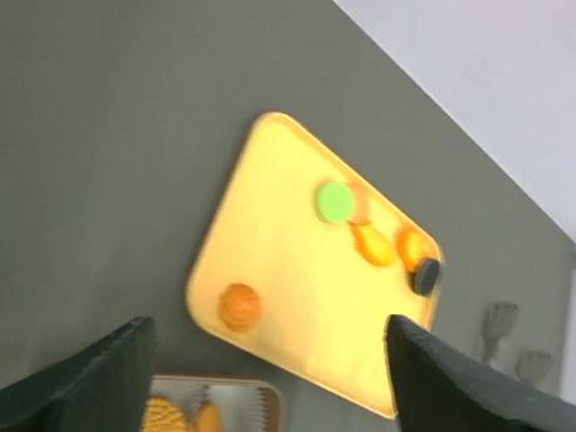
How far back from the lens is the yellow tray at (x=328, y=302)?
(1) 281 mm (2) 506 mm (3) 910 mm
(2) 506 mm
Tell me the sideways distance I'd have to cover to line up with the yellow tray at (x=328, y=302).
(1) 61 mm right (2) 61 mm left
(1) 61 mm right
